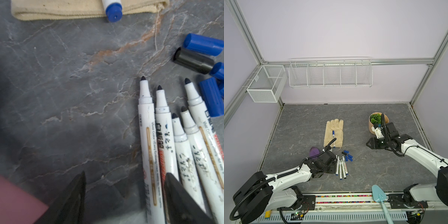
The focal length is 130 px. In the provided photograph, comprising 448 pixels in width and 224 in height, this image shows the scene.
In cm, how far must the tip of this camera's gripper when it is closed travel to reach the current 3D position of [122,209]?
3.5

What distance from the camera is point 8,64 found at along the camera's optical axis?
10.7 centimetres

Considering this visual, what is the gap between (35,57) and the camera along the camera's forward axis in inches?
4.26

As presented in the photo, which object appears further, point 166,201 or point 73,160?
point 73,160

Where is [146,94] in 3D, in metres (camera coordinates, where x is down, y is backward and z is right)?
(-0.014, -0.105, 0.030)

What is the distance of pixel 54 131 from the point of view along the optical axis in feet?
0.35

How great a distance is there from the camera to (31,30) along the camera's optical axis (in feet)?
0.36

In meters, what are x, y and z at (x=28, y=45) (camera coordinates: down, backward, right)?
(-0.051, -0.108, -0.067)

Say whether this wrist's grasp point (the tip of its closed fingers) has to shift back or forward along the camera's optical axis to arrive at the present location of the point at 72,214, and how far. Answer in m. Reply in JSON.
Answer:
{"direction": "back", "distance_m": 0.025}

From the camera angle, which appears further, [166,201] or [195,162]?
[195,162]

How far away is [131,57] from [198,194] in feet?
0.42

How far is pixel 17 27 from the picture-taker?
108mm

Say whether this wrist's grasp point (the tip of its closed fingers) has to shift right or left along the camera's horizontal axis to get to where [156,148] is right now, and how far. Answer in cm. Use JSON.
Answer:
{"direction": "right", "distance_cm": 3.1}

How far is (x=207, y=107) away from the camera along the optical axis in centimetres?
10.7

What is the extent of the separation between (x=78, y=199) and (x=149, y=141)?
0.203ft

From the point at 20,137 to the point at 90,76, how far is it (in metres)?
0.07

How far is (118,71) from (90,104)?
3.8 cm

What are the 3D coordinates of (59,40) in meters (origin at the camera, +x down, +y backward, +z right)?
(-0.057, -0.110, -0.044)

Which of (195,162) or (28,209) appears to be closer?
(28,209)

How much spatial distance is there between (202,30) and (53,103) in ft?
0.52

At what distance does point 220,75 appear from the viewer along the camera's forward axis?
0.11 metres

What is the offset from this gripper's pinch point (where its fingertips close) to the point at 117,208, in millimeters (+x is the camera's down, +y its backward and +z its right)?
(29, -16, -2)

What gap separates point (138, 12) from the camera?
11.1cm

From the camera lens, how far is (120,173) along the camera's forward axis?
0.367 feet

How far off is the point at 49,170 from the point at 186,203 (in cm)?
9.9
